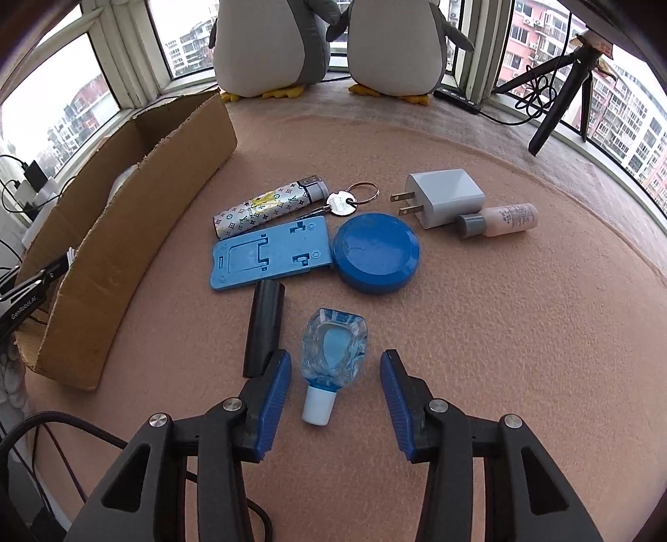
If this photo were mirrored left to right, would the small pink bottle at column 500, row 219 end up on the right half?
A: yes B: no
B
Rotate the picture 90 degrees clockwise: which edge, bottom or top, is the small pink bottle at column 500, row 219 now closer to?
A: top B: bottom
B
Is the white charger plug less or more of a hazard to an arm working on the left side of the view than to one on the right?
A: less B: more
A
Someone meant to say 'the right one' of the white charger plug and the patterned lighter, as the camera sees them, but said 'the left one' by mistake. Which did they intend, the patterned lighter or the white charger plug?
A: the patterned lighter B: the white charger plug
B
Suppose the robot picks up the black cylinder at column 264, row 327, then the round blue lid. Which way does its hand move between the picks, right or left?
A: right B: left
A
